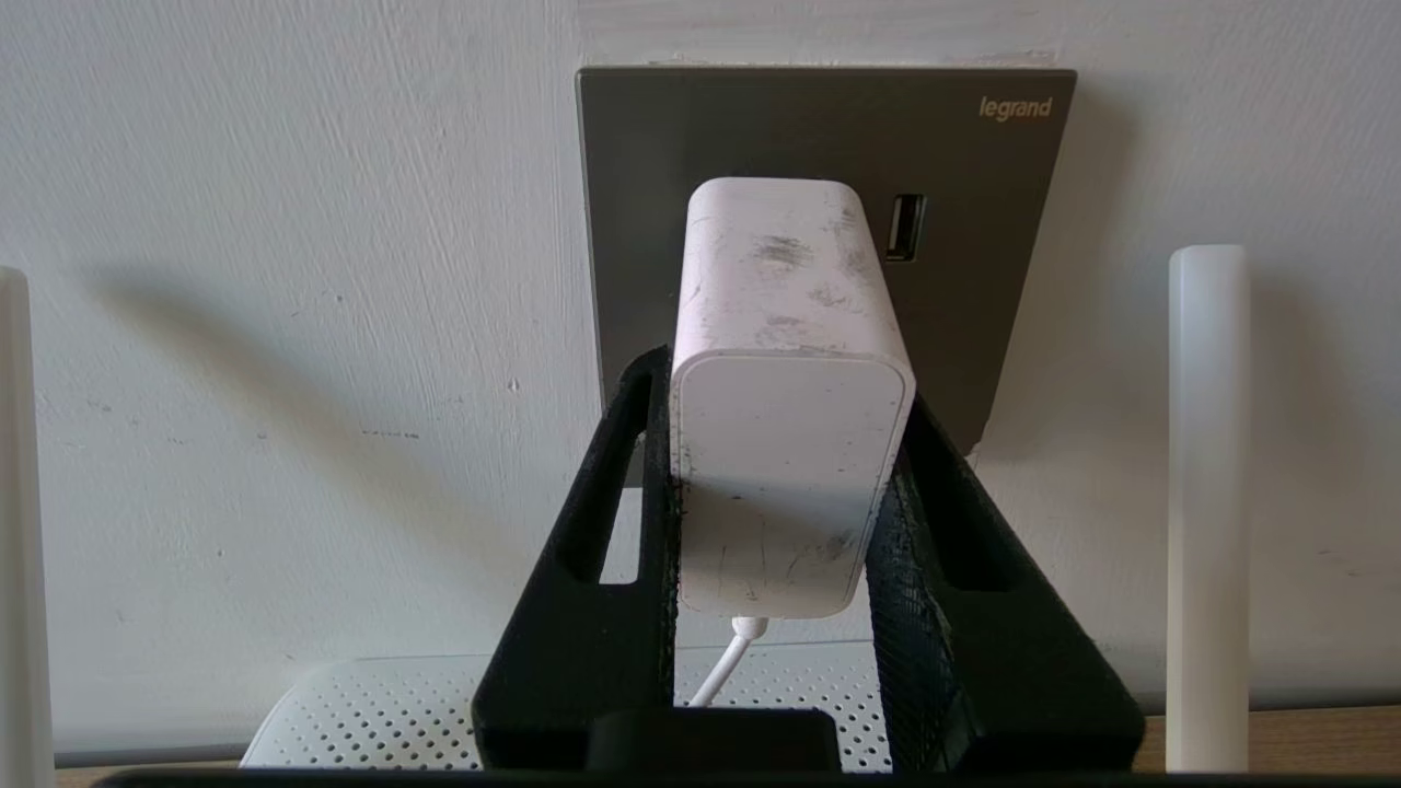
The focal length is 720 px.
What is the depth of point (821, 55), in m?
0.129
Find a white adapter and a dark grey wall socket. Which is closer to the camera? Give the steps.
White adapter: at (790, 437), depth: about 9.6 cm
Dark grey wall socket: at (985, 165), depth: about 13.3 cm
Compare the depths: 9.6 < 13.3
Closer to the camera: white adapter
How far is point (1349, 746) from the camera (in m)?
0.229
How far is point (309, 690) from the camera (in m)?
0.202
